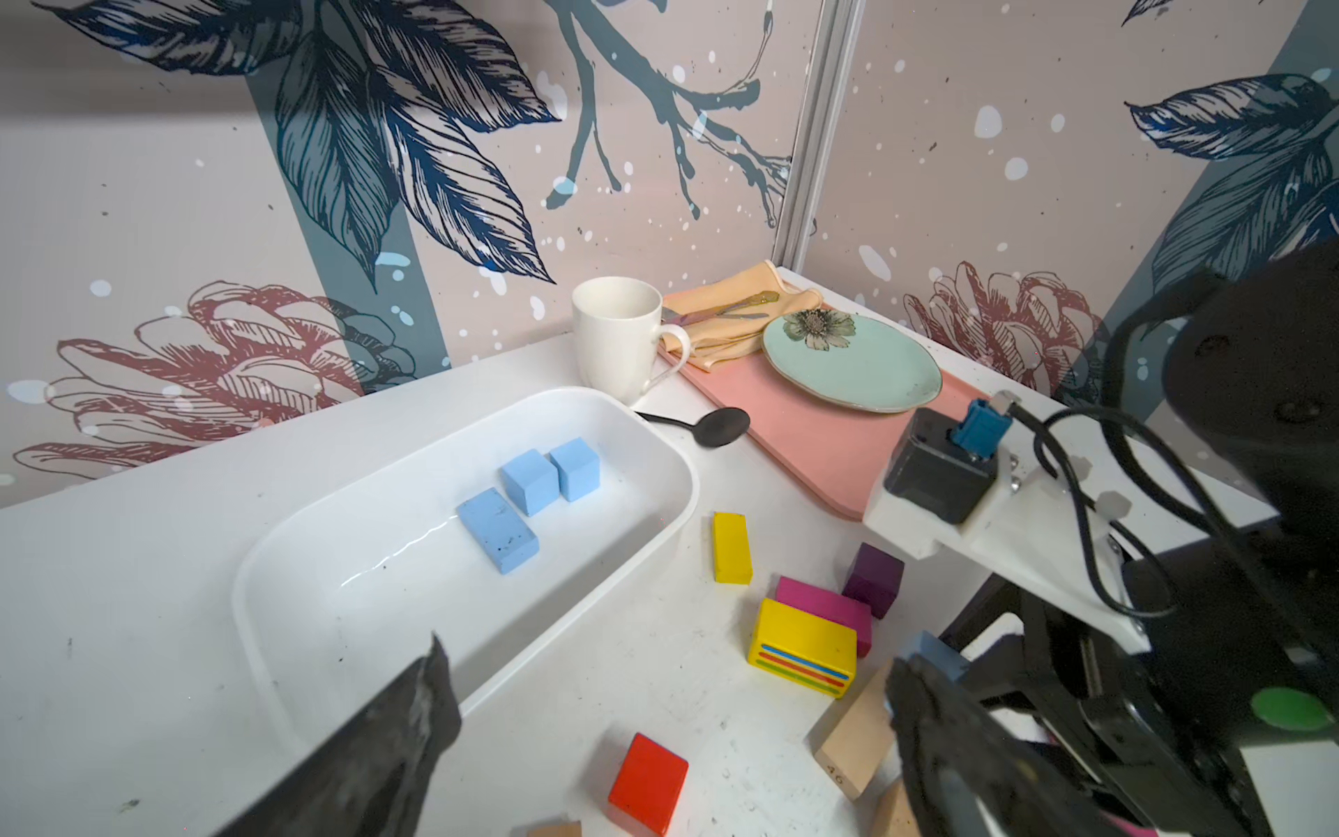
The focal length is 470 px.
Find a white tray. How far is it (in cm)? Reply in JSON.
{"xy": [369, 573], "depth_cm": 31.2}
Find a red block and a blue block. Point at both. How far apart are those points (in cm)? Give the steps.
Red block: pixel (644, 797), depth ≈ 21.4 cm
Blue block: pixel (490, 518), depth ≈ 33.7 cm
Difference across the image ≈ 14.8 cm
Depth difference = 33.7 − 21.4 = 12.3 cm
Straight-line distance = √(difference across the image² + depth difference²) = √(14.8² + 12.3²) = 19.2 cm
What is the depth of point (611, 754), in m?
0.25
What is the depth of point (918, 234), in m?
0.66
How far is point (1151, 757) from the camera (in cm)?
14.3
